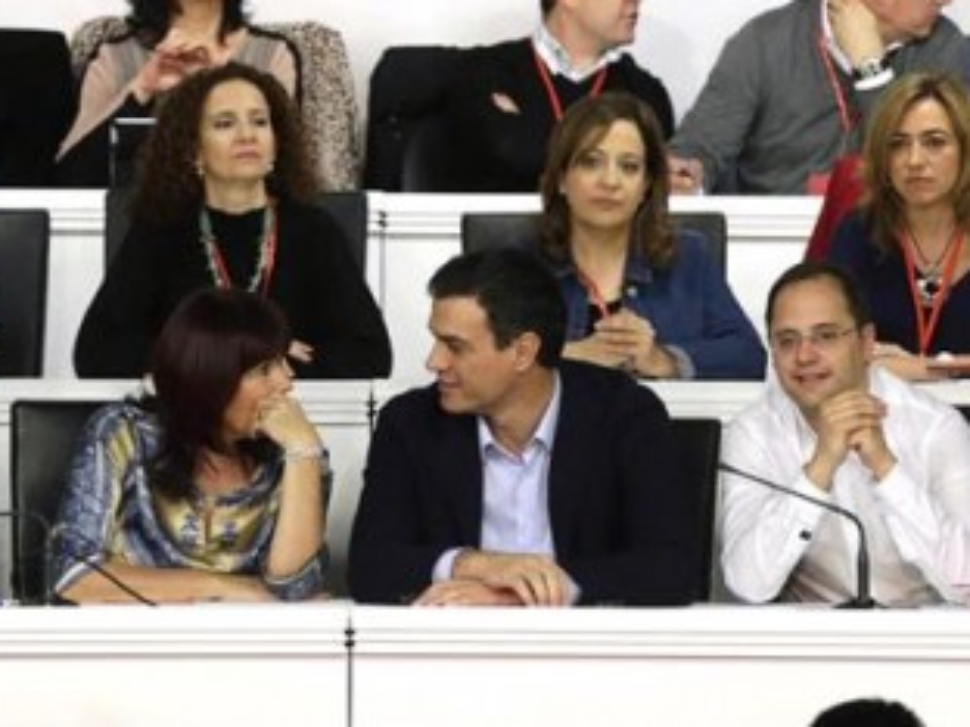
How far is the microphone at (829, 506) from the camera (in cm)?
1328.1
